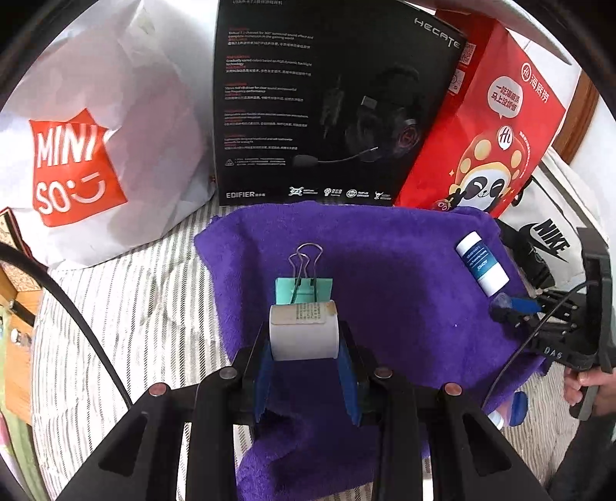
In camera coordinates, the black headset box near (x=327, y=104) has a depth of 161 mm.
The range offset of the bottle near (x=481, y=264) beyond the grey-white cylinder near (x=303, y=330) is 114 mm.
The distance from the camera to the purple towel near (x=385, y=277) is 210 mm.
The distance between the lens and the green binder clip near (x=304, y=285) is 171 mm.
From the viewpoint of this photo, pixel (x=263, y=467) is 89 mm away.
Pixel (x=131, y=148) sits 98 mm from the camera.
